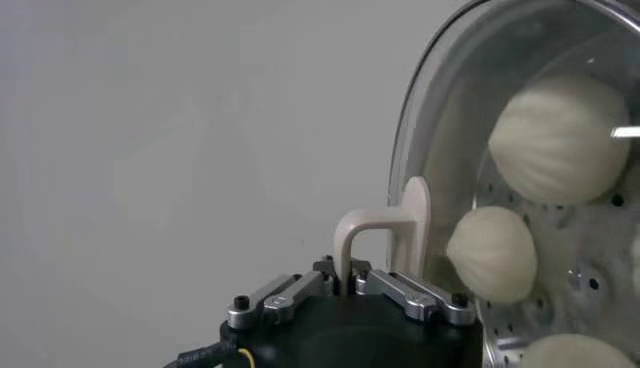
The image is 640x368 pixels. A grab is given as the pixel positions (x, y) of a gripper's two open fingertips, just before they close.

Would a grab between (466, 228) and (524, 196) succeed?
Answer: No

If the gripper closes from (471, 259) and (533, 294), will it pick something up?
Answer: Yes

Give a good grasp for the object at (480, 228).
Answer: [[492, 198], [495, 311]]

